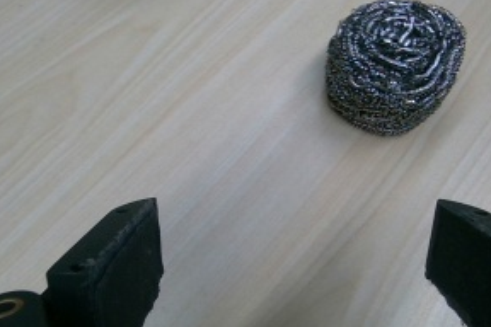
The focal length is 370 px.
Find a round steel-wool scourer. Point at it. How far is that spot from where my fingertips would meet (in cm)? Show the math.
Where the fingertips would meet: at (294, 222), depth ~ 11.4 cm
Round steel-wool scourer: at (396, 46), depth ~ 15.0 cm
Forward = object depth - fingertip depth = 15.0 - 11.4 = 3.6 cm
Right of the fingertips ~ 4.5 cm
Down from the fingertips ~ -6.9 cm
Distance = sqrt(forward**2 + right**2 + down**2) = sqrt(3.6**2 + 4.5**2 + (-6.9)**2) = 9.0 cm
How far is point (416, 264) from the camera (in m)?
0.16
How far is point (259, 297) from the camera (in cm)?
15.6
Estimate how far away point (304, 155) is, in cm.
17.9
